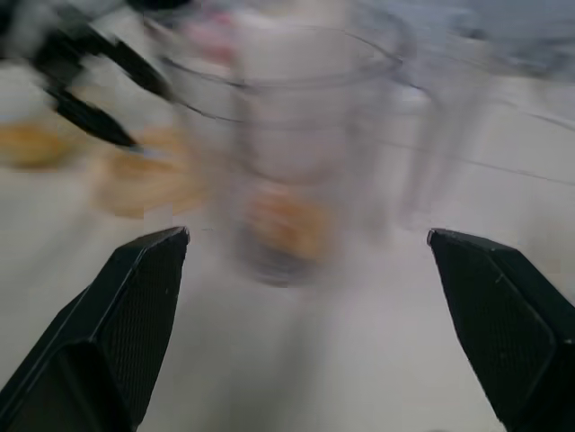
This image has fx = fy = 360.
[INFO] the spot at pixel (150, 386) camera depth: 72 mm
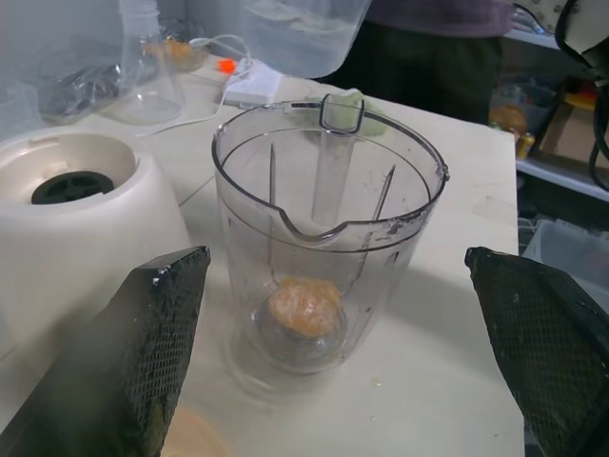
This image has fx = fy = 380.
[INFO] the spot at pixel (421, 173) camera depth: 218 mm
